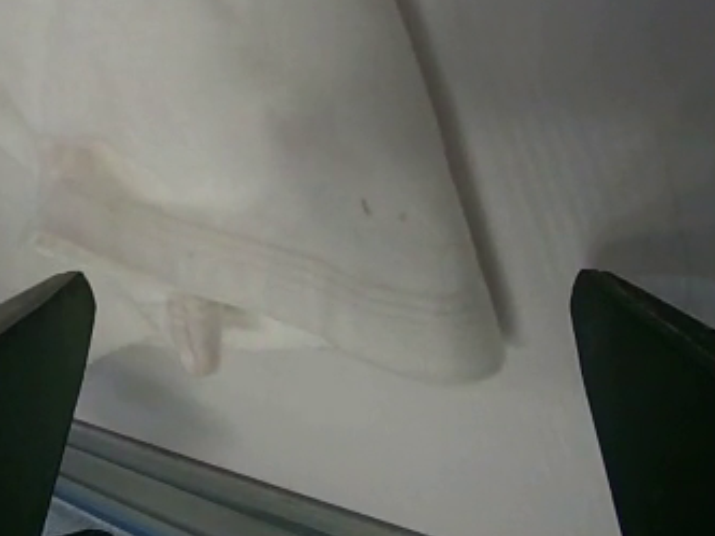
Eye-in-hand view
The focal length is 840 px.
For the log: distance between point 505,246 and point 324,463, in mm? A rough figure will do. Write numbers in words. -> One hundred nineteen millimetres
Is point 573,280 farther from the camera than point 78,74? -> No
Which is the far one, point 82,405 or point 293,104? -> Point 82,405
Measure how much further back point 184,82 is relative to point 505,246. Measure in mm. A rough figure will do. Write numbers in words. -> Thirty millimetres
depth from camera for point 324,463
Measure in mm. A rough figure will do. Write numbers in words. -> Two hundred fifty-nine millimetres
Give an estimate of the distance between point 184,82 and point 78,74. Measure in mm. A rough figure will do. Write numbers in words. -> Forty-three millimetres
